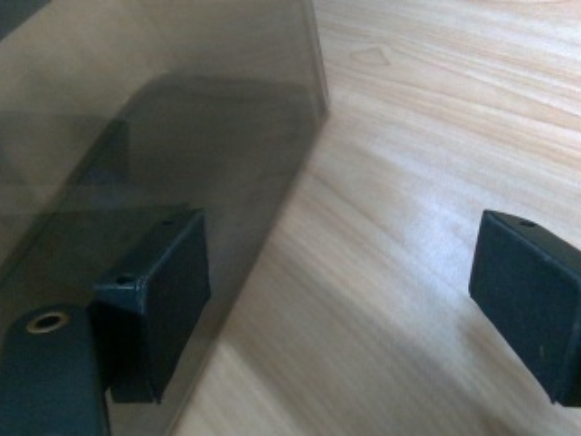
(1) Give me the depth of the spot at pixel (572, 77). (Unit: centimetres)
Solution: 14.4 cm.
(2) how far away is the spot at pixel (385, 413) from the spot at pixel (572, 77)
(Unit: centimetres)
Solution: 13.8 cm.
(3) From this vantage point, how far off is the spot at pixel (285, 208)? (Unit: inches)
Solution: 6.1 in.
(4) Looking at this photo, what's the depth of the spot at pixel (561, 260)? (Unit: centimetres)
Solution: 7.0 cm.
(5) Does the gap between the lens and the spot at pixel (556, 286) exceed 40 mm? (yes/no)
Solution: Yes.
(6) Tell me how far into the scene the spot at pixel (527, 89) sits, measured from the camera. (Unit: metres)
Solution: 0.148 m.
